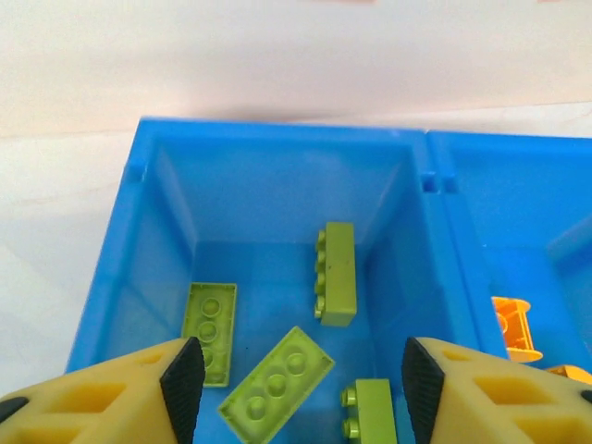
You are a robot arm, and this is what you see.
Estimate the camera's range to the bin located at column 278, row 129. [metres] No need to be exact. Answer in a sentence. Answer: Looking through the camera, the bin located at column 278, row 129 is about 0.19 m away.
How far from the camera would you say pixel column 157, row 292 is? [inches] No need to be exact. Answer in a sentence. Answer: From the viewpoint of this photo, pixel column 157, row 292 is 7 in away.
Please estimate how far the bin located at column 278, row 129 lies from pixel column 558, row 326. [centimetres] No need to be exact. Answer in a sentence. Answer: As the crow flies, the bin located at column 278, row 129 to pixel column 558, row 326 is 24 cm.
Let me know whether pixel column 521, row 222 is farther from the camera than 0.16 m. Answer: Yep
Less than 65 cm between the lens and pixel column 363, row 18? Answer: Yep
